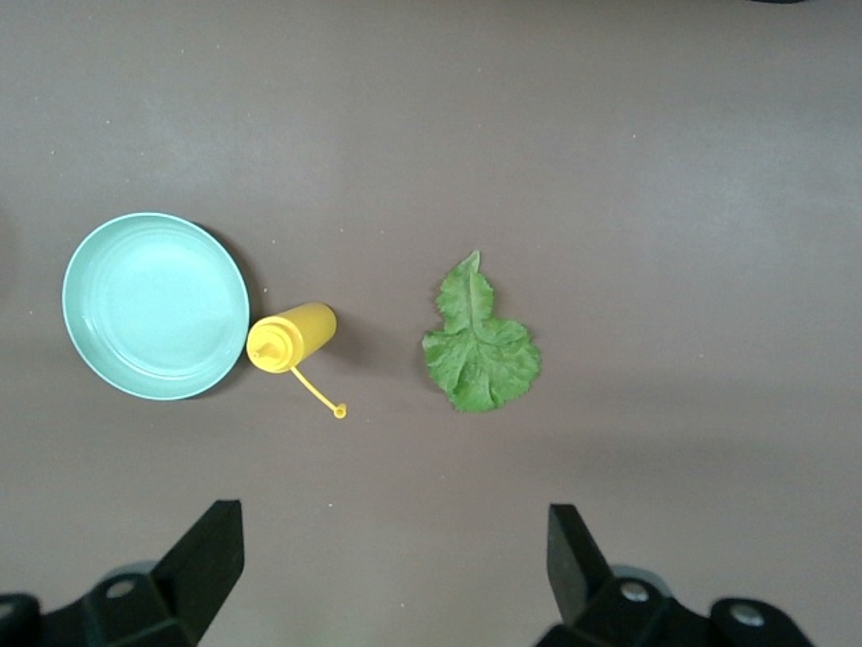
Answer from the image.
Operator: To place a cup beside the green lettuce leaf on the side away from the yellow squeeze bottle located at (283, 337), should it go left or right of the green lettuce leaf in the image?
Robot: right
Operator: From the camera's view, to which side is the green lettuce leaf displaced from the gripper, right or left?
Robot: right
